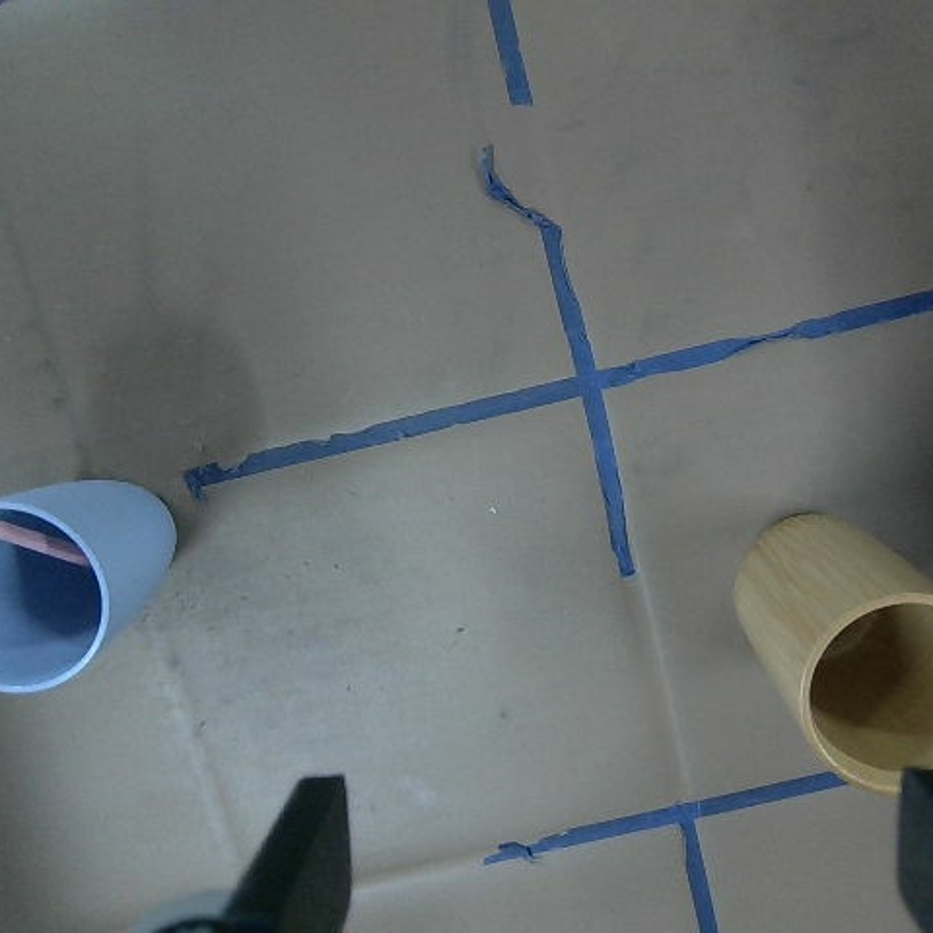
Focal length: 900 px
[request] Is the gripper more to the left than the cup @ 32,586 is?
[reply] no
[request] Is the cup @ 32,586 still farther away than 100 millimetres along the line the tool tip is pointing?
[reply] yes
